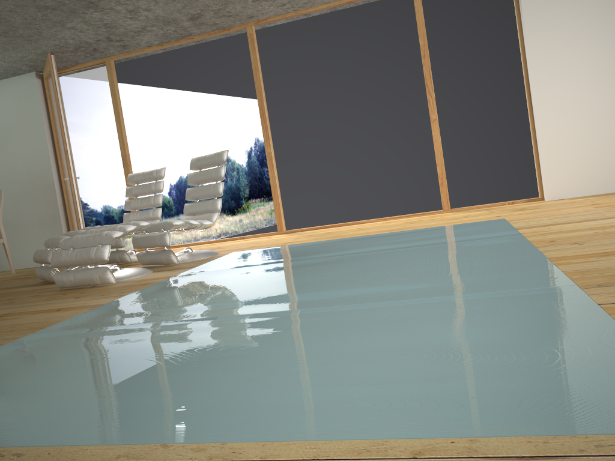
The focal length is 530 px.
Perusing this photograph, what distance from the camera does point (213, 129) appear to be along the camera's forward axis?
6.32 metres

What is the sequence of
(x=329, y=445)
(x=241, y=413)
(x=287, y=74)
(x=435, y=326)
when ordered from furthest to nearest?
(x=287, y=74)
(x=435, y=326)
(x=241, y=413)
(x=329, y=445)

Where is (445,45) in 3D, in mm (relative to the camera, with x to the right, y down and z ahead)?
(1444, -1768, 5578)

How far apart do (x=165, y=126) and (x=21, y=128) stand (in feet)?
6.48

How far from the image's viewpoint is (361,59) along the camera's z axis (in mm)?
5808

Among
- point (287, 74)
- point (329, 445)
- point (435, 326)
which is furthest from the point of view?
point (287, 74)

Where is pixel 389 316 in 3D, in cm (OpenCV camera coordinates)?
(29, 36, 189)

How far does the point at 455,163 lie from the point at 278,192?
2.00m

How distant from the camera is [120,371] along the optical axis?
1.73m

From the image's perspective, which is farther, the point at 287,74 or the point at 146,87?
the point at 146,87

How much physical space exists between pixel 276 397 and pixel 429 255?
6.44 feet

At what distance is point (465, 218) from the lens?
4877 mm

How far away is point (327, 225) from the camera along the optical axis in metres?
6.07

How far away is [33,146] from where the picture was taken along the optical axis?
6805mm

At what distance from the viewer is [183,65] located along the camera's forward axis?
20.8 ft

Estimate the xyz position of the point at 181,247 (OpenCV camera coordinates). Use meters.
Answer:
(-1.54, 0.40, 6.50)

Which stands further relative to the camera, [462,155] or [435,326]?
[462,155]

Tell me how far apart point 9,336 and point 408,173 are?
166 inches

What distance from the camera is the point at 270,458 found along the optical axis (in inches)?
39.8

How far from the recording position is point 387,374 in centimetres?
135

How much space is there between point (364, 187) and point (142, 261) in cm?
251

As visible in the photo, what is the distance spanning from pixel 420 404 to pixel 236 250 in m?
4.11

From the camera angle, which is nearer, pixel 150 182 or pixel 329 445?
pixel 329 445
